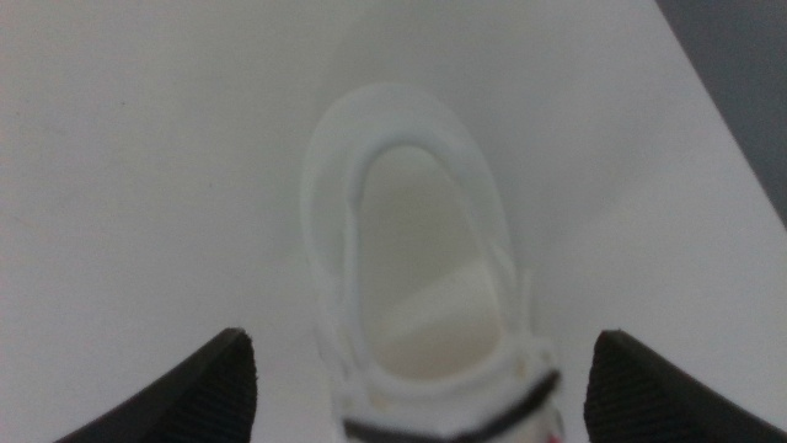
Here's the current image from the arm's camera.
Prompt: camera to the shoe @ 412,247 distance pls
Answer in a sentence.
Response: Its depth is about 15.3 centimeters.

Prompt: What move in the plane at right angles to the fingers makes the tool tip face the shoe @ 412,247 head-on? Tell me briefly.
Response: 0.2 centimeters left and 1.1 centimeters up, then it's aligned.

